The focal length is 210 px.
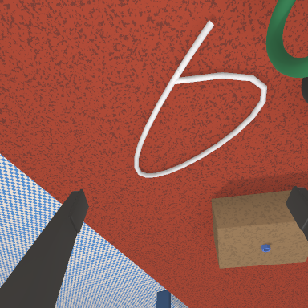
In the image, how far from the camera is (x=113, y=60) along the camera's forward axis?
186 mm

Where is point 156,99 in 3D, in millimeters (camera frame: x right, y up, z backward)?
(3, 52, -206)

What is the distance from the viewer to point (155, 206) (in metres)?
0.304

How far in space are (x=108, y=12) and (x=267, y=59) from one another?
0.134 metres

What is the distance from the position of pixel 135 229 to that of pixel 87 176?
126 millimetres

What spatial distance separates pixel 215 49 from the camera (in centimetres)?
17.6

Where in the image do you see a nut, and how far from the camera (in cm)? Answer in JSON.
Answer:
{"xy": [266, 248], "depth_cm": 26.3}

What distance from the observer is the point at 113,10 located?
164 mm

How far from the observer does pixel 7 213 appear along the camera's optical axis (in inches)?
60.91

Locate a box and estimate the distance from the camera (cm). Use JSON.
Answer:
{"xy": [257, 229], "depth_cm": 24.9}

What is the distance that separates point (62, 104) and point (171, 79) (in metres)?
0.109

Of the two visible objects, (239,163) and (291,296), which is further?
(291,296)

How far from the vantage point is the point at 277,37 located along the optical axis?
13.3 cm

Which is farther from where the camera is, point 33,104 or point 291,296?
point 291,296

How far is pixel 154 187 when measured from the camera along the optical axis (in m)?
0.280

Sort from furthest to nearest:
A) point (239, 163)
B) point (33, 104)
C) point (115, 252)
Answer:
point (115, 252)
point (239, 163)
point (33, 104)

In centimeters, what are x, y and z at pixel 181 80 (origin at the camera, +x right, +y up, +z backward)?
(2.5, 6.4, -18.8)

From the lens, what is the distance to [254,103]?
0.202 m

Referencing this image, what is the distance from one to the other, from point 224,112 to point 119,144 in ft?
0.386
